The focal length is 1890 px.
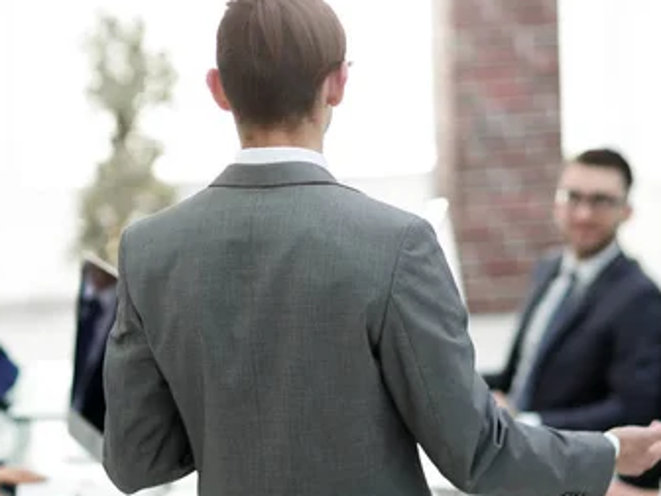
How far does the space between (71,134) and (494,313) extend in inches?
87.1

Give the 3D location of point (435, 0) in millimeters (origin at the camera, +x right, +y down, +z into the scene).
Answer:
(500, -1174, 9031)

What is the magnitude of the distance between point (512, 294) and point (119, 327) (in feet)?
22.0

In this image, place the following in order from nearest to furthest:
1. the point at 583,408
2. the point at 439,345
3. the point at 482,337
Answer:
the point at 439,345 → the point at 583,408 → the point at 482,337

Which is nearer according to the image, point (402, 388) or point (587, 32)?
point (402, 388)

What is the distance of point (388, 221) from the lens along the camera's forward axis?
2.20 m

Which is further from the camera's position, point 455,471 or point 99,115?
point 99,115

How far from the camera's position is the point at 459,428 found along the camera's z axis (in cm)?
221

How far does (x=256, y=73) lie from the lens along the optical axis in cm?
221

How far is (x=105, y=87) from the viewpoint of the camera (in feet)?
19.8

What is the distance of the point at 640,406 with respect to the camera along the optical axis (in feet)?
14.1

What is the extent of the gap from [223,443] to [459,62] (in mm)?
6654

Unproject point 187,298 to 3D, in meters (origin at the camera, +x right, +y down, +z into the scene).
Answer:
(-0.17, 0.06, 2.28)

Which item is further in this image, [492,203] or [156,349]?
[492,203]

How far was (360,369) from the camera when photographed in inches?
87.4

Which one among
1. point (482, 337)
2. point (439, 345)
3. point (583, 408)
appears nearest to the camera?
point (439, 345)

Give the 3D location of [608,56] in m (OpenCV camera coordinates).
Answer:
(1.33, -0.92, 9.12)

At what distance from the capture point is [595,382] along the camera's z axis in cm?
444

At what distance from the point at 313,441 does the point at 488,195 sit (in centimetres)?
669

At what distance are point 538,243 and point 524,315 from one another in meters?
4.11

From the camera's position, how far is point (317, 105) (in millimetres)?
2254

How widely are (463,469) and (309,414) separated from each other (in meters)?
0.19

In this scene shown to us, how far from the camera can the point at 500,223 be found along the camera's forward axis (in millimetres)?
8909
